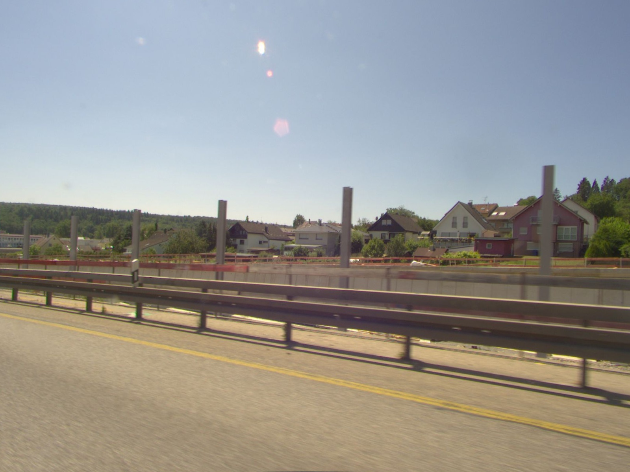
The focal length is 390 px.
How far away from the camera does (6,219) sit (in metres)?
14.4

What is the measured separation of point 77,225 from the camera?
62.5 feet

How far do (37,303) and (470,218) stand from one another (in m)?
76.6

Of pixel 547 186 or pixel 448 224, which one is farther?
pixel 448 224

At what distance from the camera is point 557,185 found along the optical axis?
8.64 meters

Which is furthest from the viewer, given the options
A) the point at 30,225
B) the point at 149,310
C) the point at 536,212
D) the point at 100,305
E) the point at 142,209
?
the point at 536,212

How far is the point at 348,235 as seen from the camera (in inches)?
443

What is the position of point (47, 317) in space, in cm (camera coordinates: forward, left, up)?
(818, 576, -169)

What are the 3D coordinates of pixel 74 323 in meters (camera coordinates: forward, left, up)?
(7.55, 4.79, -1.68)

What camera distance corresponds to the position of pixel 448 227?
79.2 meters

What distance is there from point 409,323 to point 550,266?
2339 cm

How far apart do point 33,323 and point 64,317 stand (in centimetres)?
77

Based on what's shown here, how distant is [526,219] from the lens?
69.6m

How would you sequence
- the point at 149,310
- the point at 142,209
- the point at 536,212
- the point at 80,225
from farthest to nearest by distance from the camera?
the point at 536,212
the point at 80,225
the point at 142,209
the point at 149,310

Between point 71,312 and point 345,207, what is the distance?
7.47 m

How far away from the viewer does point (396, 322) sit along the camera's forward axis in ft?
104

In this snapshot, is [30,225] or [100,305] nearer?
[100,305]

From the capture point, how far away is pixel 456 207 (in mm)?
78340

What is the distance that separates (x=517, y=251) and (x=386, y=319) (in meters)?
49.0

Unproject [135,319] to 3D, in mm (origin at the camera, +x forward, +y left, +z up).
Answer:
(8107, 3821, -1723)

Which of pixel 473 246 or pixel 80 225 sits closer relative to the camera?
pixel 80 225

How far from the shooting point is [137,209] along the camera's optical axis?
16.4 metres

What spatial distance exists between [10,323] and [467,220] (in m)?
78.3
